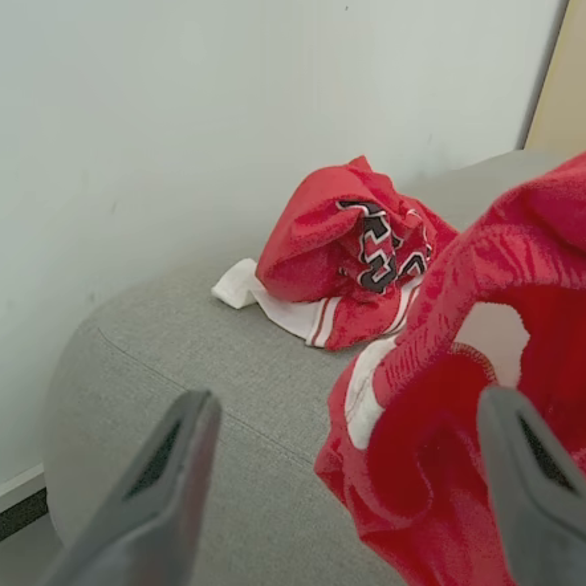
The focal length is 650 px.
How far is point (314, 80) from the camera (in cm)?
86.4
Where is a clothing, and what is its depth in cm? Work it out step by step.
Location: (329, 280)
Edge pixels: (287, 330), (397, 192)
Size in the image = √((397 − 287)² + (330 − 192)²) = 176 px
True size ≈ 14.1 cm
Distance = focal length × true size ÷ size in the image = 650 × 14.1 ÷ 176 = 52.1 cm
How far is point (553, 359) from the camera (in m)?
0.21
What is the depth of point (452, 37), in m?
1.13
